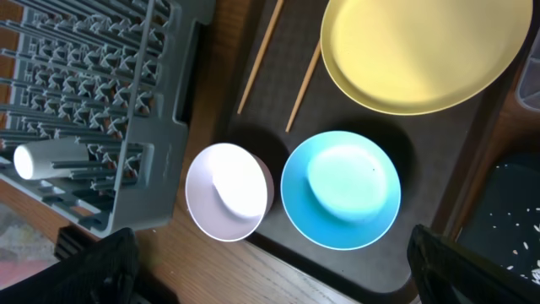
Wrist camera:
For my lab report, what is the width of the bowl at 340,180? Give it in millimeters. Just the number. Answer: 119
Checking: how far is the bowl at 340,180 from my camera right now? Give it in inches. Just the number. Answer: 12.5
